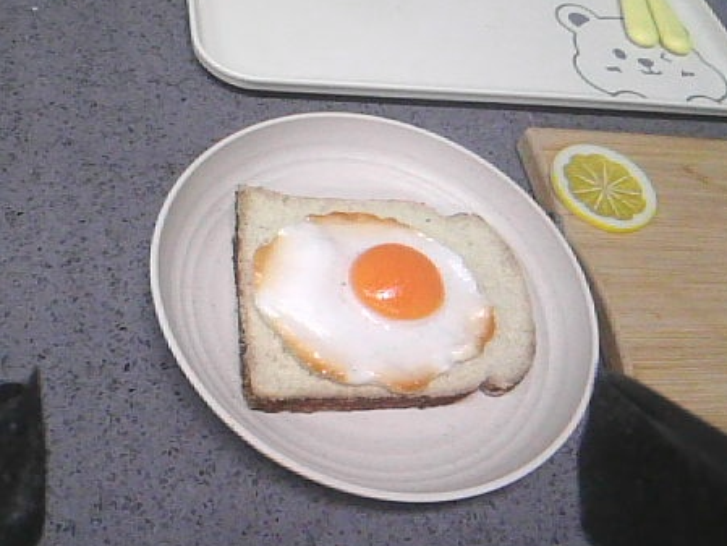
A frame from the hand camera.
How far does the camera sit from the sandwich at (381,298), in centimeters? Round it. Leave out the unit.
34

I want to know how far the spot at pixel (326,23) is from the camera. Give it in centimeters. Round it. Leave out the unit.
48

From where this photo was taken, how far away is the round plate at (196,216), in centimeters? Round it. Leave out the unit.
35

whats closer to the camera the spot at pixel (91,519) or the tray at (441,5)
spot at pixel (91,519)

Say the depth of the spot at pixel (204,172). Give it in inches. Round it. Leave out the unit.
14

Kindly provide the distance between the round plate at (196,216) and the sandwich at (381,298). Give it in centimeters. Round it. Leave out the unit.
9

